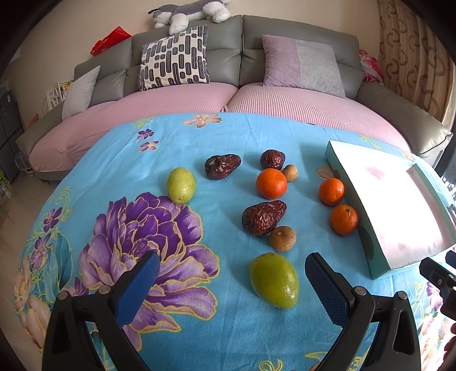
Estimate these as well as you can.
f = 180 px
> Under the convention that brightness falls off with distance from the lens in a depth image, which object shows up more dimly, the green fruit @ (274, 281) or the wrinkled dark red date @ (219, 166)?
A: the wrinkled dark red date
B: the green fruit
A: the wrinkled dark red date
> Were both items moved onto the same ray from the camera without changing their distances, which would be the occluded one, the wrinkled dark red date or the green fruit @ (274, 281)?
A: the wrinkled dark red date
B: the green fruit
A: the wrinkled dark red date
